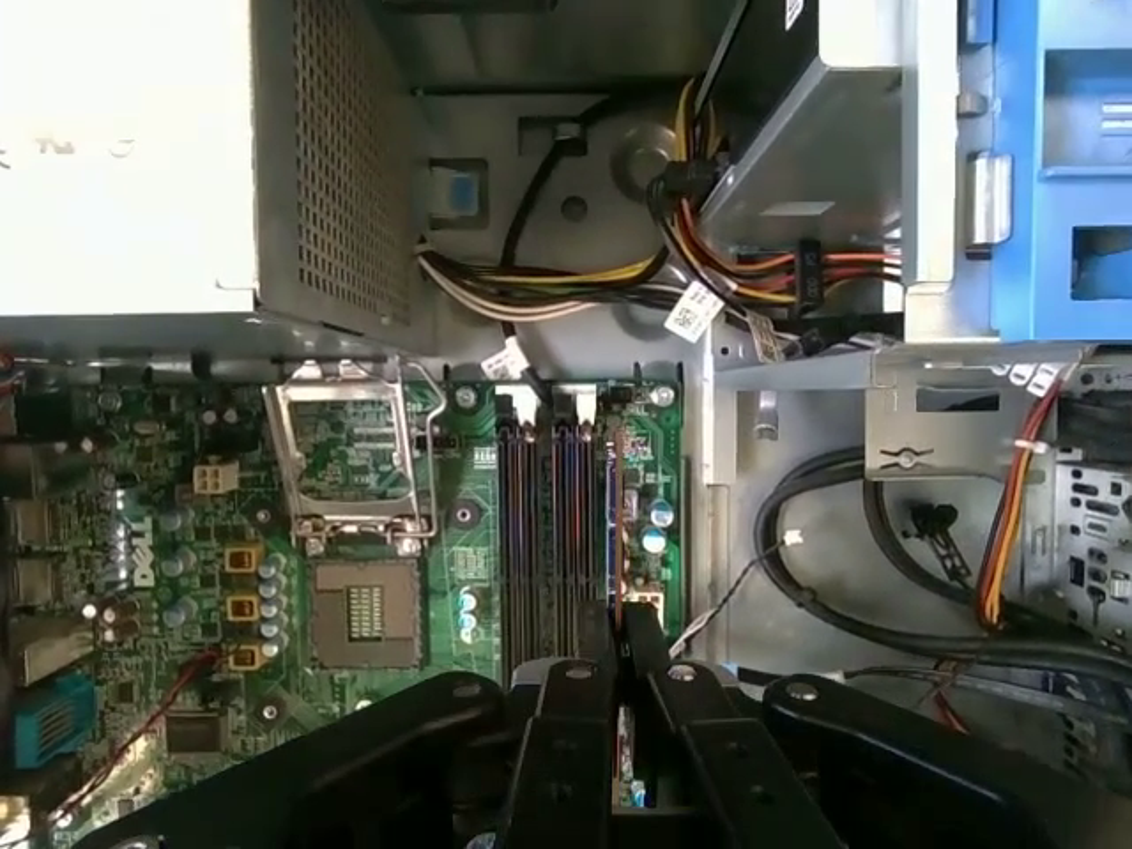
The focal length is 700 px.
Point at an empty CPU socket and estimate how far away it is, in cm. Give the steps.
Pixel: (363, 611)
Endpoints: (313, 614), (418, 614)
Span in the image = 418 - 313 = 105 px
Actual span: about 3.9 cm
Distance = focal length * actual span / span in the image = 700 * 3.9 / 105 = 26.0 cm
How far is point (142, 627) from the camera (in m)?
0.260
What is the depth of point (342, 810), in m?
0.087
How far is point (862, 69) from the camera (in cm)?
11.1
